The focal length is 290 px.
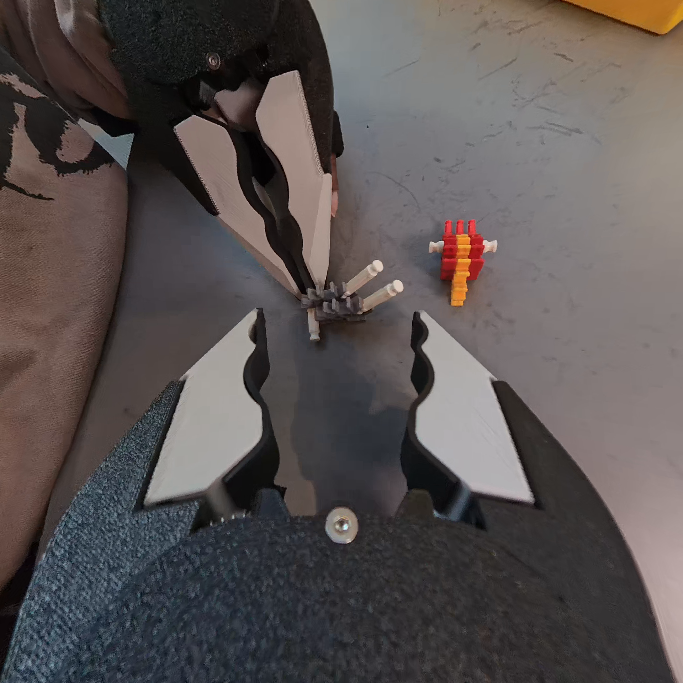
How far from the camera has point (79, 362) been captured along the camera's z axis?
0.637 feet

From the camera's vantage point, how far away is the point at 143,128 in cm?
13.6

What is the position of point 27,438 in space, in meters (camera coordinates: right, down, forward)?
(-0.195, 0.060, 0.178)

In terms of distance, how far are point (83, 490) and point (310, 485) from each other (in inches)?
4.14

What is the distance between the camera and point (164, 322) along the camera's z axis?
0.204 m

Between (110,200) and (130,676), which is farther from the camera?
(110,200)

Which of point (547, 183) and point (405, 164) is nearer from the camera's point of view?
point (547, 183)

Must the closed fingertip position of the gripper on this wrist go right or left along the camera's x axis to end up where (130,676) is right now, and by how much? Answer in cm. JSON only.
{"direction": "left", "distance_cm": 2.7}

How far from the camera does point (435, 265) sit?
0.554 feet

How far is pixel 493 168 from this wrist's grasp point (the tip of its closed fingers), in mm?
134

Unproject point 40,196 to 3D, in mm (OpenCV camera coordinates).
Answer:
(-205, -99, 195)

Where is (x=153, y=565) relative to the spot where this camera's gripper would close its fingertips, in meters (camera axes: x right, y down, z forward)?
(-0.031, 0.051, -0.106)

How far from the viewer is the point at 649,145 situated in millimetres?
158

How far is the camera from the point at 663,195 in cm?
15.0

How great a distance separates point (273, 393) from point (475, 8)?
31.7 cm

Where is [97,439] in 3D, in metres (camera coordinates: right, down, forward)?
(-0.162, 0.065, 0.190)

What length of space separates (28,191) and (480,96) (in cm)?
30.8

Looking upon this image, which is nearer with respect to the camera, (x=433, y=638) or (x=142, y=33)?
(x=433, y=638)

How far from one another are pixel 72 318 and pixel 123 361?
0.043 m

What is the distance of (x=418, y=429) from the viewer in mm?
75

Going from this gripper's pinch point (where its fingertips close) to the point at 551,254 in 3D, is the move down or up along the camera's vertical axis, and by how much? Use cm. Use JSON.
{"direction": "up", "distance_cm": 3.3}

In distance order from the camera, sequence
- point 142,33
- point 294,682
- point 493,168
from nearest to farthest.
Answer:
point 294,682
point 142,33
point 493,168

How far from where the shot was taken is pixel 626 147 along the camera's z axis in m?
0.161

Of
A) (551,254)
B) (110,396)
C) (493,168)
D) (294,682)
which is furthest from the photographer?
(110,396)

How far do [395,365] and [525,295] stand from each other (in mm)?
78

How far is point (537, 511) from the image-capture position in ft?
0.190

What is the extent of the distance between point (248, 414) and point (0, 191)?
0.241 m
